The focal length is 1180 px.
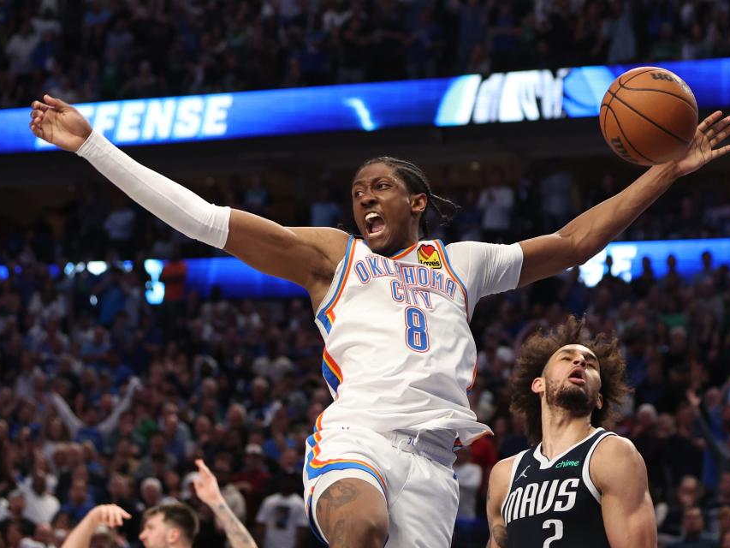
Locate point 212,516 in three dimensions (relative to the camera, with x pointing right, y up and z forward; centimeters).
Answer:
(-136, -217, 1058)

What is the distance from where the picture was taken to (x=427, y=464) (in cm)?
414

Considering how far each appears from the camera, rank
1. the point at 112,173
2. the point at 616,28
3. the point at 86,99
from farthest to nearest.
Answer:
1. the point at 86,99
2. the point at 616,28
3. the point at 112,173

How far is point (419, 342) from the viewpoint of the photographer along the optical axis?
4.18 metres

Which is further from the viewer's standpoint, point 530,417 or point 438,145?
point 438,145

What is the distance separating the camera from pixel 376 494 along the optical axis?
12.7 feet

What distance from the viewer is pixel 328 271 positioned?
4380 millimetres

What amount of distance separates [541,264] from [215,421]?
896cm

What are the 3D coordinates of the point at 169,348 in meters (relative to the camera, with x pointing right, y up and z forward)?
(-2.54, -0.96, 15.34)

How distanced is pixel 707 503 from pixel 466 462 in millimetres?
2091

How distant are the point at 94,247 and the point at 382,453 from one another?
15.6m

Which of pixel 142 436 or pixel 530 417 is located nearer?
pixel 530 417

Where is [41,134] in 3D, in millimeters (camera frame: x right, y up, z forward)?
(-1189, 514, 4345)

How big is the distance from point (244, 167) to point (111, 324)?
540 centimetres

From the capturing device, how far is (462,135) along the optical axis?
688 inches

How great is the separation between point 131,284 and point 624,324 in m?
7.63

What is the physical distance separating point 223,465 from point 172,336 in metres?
5.03

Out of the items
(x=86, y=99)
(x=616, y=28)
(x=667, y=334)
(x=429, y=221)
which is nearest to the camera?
(x=429, y=221)

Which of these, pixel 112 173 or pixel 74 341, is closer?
pixel 112 173

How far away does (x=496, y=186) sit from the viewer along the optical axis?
54.9ft

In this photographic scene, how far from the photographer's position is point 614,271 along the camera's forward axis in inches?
607

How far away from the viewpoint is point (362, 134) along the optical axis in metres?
18.3

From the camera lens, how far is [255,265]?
4326 mm
